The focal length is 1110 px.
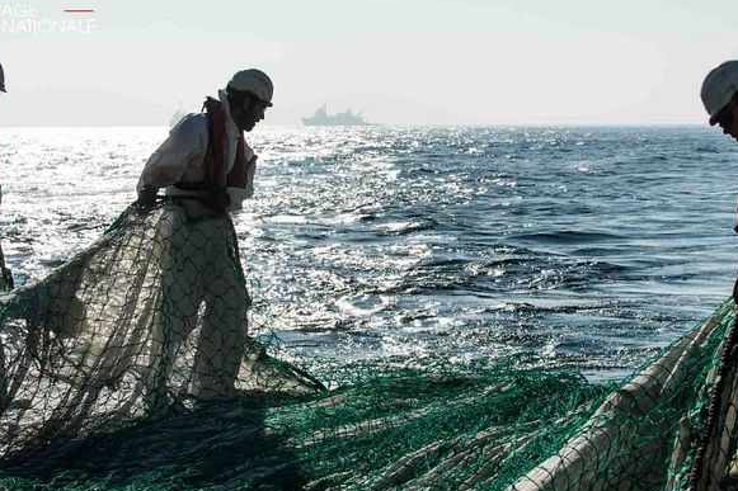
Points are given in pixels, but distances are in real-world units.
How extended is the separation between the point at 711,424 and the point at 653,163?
49790 mm

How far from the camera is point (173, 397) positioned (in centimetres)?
576

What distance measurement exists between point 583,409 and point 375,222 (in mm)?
17889

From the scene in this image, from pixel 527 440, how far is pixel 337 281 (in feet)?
30.7

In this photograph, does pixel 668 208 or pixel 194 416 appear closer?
pixel 194 416

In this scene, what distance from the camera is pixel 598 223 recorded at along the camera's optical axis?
72.0 ft

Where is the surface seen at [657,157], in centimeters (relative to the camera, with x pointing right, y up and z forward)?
(1513, 460, 5810)

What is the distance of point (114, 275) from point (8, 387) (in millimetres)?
772

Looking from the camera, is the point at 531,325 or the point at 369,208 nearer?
the point at 531,325

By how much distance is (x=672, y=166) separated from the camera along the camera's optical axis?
1886 inches

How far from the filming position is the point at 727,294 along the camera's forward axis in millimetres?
12259

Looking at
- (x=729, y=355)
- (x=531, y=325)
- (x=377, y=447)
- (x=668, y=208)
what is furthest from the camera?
(x=668, y=208)

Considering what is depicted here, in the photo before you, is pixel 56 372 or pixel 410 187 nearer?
pixel 56 372

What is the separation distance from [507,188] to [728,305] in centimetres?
2999

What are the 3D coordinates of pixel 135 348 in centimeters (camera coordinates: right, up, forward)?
(-120, -53, 568)

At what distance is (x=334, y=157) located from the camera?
6169 cm

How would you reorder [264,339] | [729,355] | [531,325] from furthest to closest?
[531,325] → [264,339] → [729,355]

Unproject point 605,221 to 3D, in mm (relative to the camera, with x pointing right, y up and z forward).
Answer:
(4809, 491, 22538)

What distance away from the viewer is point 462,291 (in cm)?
1297

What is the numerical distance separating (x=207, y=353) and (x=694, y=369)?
2.84 meters

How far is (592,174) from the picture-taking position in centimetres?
4186

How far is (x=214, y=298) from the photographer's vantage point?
20.0 ft

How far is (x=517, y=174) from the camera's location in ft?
139
